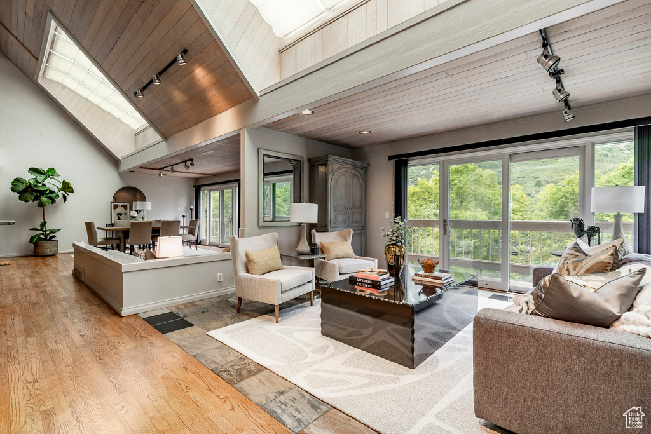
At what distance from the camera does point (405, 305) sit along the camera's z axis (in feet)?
7.11

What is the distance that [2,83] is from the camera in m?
7.18

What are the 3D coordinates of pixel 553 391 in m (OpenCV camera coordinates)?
(0.98, 0.75, 1.33)

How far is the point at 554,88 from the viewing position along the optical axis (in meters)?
3.08

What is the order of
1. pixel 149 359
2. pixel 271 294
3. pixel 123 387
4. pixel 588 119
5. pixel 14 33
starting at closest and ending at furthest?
pixel 123 387
pixel 149 359
pixel 271 294
pixel 588 119
pixel 14 33

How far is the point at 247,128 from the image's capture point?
420 cm

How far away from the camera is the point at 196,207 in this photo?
1082cm

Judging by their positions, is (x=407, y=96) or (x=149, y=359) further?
(x=407, y=96)

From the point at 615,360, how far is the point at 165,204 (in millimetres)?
11027

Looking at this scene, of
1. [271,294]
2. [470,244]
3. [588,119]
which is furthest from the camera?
[470,244]

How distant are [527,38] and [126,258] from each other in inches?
175

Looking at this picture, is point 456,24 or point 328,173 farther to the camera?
point 328,173

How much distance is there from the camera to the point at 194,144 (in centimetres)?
532

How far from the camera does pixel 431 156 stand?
16.3 feet

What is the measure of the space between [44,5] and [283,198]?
432 cm

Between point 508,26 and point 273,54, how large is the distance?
288cm

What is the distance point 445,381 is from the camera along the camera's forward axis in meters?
2.01

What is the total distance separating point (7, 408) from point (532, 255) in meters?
5.31

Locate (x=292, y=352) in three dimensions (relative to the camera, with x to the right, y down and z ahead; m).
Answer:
(-0.26, 1.07, 2.43)

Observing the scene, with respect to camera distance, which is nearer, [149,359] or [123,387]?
[123,387]

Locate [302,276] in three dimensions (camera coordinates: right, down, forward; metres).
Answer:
(-0.25, 0.65, 3.39)

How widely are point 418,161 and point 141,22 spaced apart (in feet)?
14.1

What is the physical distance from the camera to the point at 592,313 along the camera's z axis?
53.5 inches
